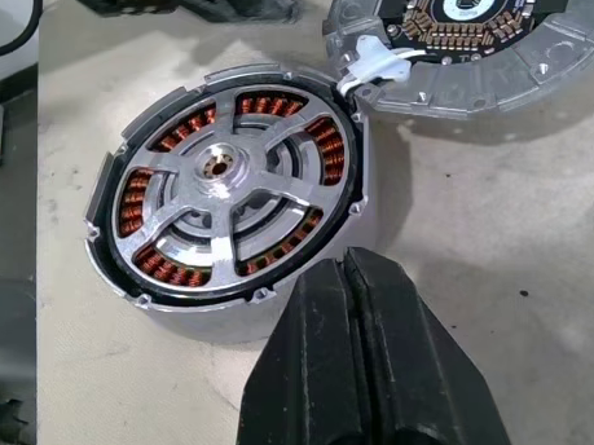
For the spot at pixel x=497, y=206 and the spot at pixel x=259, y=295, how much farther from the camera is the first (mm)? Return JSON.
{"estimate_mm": 22}

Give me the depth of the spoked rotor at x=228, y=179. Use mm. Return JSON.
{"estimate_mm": 156}

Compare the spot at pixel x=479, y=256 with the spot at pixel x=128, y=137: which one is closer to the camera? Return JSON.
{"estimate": "spot at pixel x=479, y=256"}

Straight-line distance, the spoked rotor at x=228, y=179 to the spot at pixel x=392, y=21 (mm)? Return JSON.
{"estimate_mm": 77}

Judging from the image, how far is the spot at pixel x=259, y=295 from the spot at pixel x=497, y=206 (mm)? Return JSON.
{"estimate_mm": 80}

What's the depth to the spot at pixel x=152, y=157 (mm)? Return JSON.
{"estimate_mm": 173}

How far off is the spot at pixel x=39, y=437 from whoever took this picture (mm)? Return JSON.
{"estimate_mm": 166}

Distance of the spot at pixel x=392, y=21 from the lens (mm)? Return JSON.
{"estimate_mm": 171}

